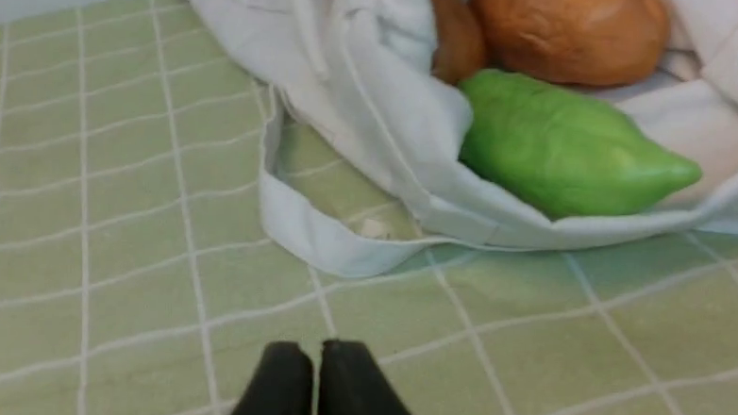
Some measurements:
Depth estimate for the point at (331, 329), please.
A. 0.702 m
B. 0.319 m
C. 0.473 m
B
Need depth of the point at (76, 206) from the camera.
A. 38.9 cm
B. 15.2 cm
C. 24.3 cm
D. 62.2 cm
A
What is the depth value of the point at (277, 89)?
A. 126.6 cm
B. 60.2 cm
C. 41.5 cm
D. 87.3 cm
C
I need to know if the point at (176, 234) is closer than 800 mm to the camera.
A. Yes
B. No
A
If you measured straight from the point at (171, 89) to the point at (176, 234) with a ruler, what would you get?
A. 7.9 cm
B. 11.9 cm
B
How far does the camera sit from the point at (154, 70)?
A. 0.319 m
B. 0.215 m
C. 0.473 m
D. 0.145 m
C
